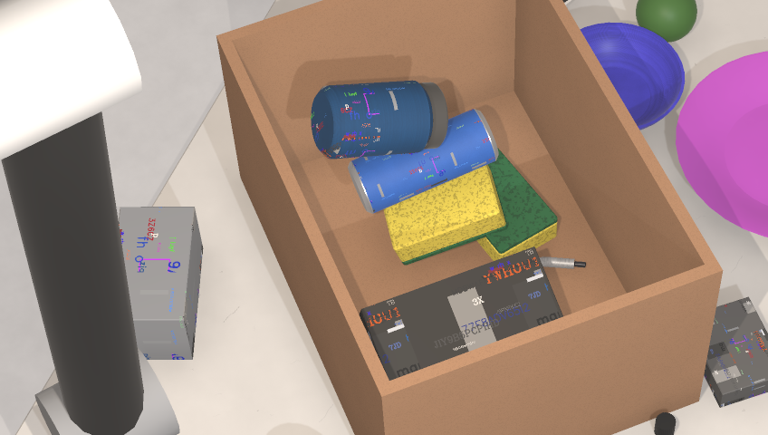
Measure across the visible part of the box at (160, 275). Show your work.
Real span: about 14.2 cm
Edges: (160, 207), (160, 359)
Span in the image = 359 - 207 = 152 px
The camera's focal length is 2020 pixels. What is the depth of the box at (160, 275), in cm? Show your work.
Depth = focal length * real span / span in the image = 2020 * 14.2 / 152 = 188.7 cm
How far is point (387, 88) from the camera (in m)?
1.808
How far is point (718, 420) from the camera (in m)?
1.820
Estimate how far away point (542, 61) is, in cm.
190.1
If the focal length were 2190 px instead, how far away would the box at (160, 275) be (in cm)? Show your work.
Depth = focal length * real span / span in the image = 2190 * 14.2 / 152 = 204.6 cm
